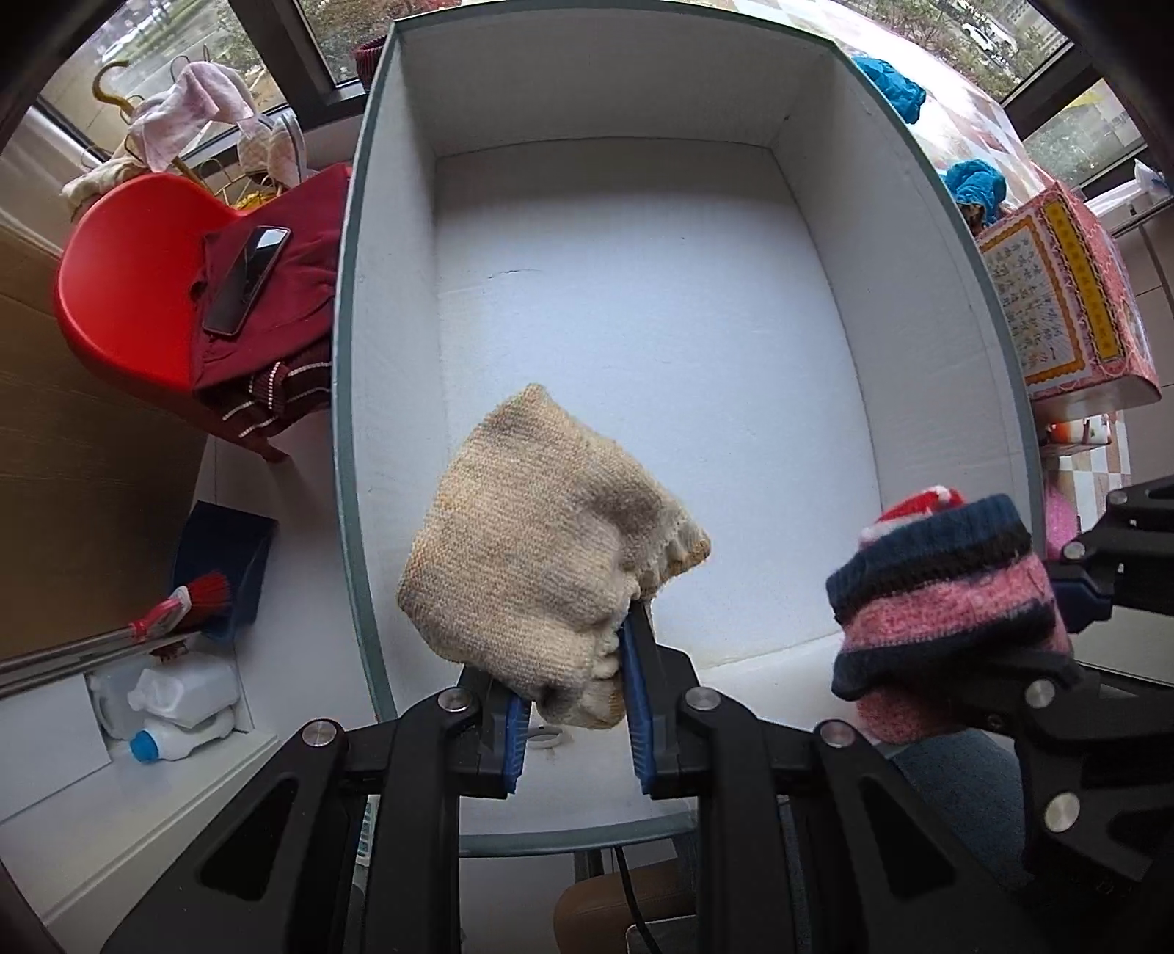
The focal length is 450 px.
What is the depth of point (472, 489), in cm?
7.7
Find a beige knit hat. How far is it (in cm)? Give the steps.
Location: (544, 558)
Opposite edges: (487, 672), (622, 447)
Size in the image = √((622 - 487)² + (672 - 447)²) = 262 px
Actual size ≈ 4.9 cm
Distance = focal length × actual size / size in the image = 450 × 4.9 / 262 = 8.4 cm
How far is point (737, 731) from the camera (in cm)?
6.7
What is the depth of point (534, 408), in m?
0.08
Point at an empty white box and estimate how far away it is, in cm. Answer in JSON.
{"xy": [646, 353], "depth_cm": 18.3}
